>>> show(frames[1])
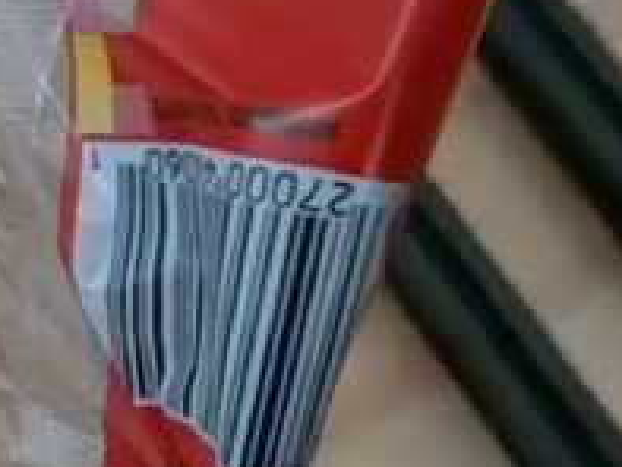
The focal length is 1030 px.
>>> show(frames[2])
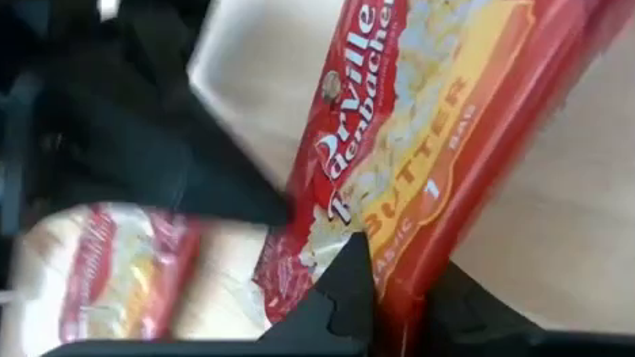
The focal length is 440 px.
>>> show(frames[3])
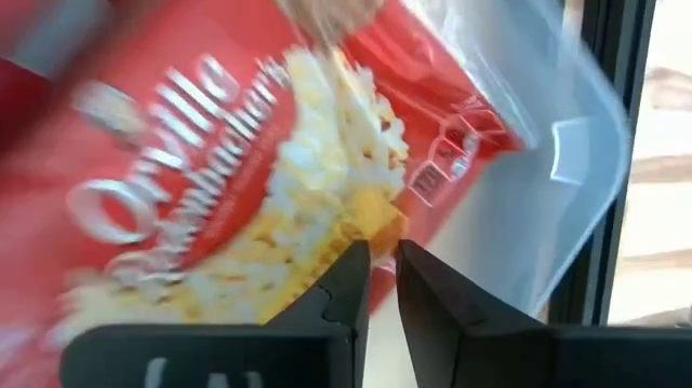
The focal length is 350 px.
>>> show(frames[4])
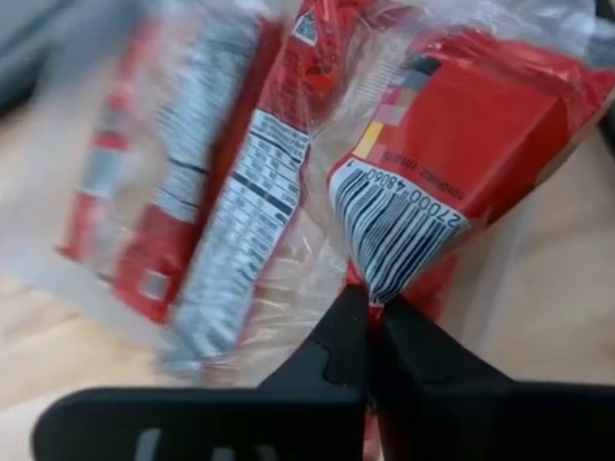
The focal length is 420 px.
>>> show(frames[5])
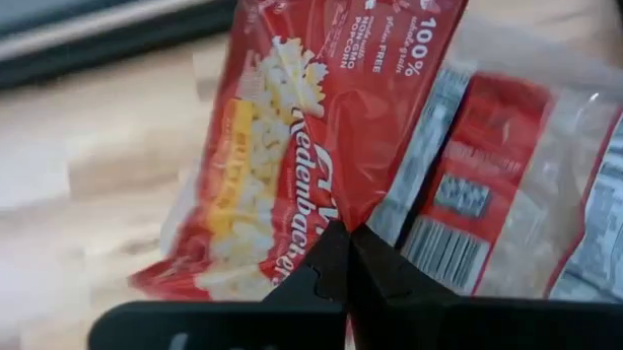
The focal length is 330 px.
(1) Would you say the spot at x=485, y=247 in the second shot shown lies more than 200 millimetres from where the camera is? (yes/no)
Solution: No
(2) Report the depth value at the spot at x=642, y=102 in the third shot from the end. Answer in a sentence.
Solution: The spot at x=642, y=102 in the third shot from the end appears at a camera distance of 178 millimetres.
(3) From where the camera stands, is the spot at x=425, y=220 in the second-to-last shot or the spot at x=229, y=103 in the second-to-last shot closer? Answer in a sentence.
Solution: Comparing the spot at x=425, y=220 in the second-to-last shot with the spot at x=229, y=103 in the second-to-last shot, the nearer to the camera is the spot at x=425, y=220 in the second-to-last shot.
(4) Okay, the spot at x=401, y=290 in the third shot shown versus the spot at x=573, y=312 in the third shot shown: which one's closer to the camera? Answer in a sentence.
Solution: Between the spot at x=401, y=290 in the third shot shown and the spot at x=573, y=312 in the third shot shown, the one more in the foreground is the spot at x=401, y=290 in the third shot shown.
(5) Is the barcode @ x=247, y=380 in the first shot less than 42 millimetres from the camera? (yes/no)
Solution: No
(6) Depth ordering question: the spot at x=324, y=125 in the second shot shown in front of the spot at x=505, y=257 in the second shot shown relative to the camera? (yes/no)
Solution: No
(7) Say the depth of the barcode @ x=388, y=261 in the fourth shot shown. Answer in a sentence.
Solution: The distance between the lens and the barcode @ x=388, y=261 in the fourth shot shown is 95 millimetres.
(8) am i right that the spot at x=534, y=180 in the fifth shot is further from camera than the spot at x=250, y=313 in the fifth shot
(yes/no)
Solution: Yes
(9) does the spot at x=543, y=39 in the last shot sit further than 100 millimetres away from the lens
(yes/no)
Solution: Yes
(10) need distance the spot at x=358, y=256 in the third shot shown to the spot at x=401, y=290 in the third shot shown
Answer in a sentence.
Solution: distance from the spot at x=358, y=256 in the third shot shown to the spot at x=401, y=290 in the third shot shown is roughly 16 millimetres
